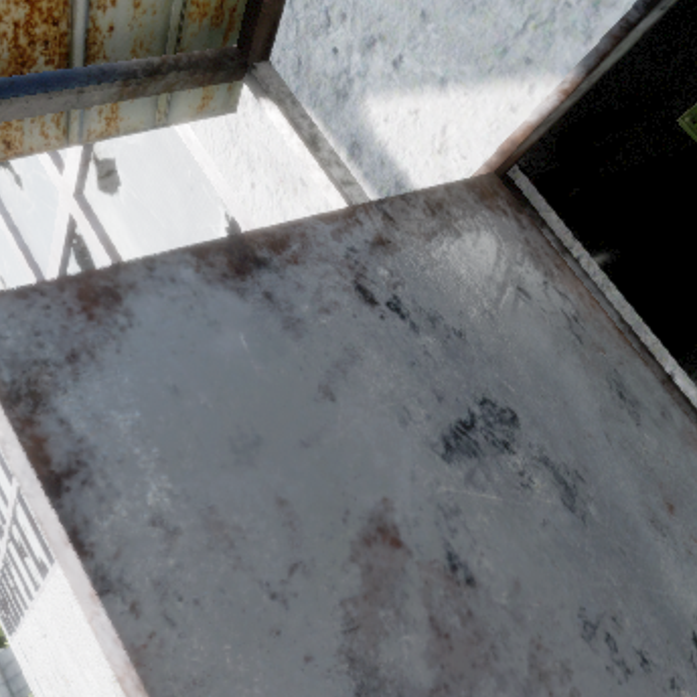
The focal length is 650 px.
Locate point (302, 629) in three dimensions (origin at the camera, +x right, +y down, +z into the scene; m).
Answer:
(-0.05, 0.27, 0.67)

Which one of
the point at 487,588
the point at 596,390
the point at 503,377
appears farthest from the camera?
the point at 596,390

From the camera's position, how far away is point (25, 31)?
130 centimetres

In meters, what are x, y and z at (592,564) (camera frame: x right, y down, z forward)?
(0.34, 0.30, 0.98)

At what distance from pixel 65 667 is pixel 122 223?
23.8 feet

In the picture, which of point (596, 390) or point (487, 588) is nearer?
point (487, 588)

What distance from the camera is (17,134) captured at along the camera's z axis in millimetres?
1490

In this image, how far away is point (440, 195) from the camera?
1.27 metres

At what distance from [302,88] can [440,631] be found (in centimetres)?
148

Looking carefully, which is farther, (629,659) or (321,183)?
(321,183)

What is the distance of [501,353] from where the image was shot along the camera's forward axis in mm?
1112

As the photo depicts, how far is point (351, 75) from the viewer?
1.63m

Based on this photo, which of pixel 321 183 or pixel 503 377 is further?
pixel 321 183

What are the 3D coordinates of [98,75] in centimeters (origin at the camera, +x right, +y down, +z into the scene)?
(-60, -65, 145)

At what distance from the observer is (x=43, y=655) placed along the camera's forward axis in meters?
12.8

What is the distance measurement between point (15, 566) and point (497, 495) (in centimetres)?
1298

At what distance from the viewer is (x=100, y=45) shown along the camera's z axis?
145cm

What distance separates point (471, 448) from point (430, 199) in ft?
1.69

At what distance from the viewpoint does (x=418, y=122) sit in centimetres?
155

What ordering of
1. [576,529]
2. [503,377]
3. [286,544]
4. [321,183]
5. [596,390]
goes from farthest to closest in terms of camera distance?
[321,183], [596,390], [503,377], [576,529], [286,544]

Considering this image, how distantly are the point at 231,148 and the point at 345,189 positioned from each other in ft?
2.19

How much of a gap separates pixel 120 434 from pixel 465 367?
56 cm

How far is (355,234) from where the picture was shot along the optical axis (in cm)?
105
